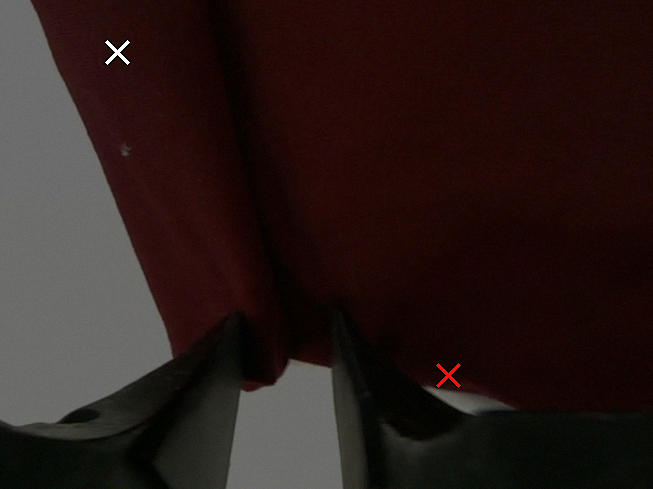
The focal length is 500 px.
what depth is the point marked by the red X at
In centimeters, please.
13.0
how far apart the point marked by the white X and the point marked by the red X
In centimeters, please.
11.5
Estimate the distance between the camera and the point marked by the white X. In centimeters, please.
12.0
